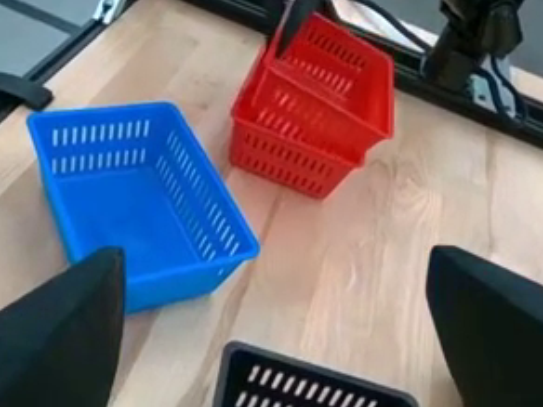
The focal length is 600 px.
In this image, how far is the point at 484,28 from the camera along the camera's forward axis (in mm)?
628

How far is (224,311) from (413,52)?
1.452 feet

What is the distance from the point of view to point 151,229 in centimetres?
43.2

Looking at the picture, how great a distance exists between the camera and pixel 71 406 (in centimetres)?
7.8

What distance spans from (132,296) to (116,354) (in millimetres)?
262

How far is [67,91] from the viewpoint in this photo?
1.669 ft

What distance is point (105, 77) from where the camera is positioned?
53.9 centimetres

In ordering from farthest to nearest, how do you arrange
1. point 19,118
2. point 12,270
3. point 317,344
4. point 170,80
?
1. point 170,80
2. point 19,118
3. point 317,344
4. point 12,270

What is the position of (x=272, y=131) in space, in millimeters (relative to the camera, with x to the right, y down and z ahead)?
(0, -57, 472)

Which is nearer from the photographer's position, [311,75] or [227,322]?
[227,322]

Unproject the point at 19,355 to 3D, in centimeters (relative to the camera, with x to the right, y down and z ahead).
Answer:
(-2.7, 1.7, 6.4)

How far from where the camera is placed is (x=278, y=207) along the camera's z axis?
0.49 metres

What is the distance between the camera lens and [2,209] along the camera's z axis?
402 millimetres

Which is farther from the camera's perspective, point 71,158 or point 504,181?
point 504,181

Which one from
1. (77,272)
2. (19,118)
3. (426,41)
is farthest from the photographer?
(426,41)

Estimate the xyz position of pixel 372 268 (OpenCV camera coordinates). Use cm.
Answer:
(7.7, 5.0, 47.9)

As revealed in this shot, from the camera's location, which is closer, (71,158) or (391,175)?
(71,158)

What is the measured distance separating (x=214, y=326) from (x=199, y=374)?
3.7 centimetres

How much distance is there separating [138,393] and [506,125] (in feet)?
1.68

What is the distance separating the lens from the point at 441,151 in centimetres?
62.4

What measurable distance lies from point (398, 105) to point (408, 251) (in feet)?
0.72

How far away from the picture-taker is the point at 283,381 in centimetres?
33.8

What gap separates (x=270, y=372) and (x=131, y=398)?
8.2cm
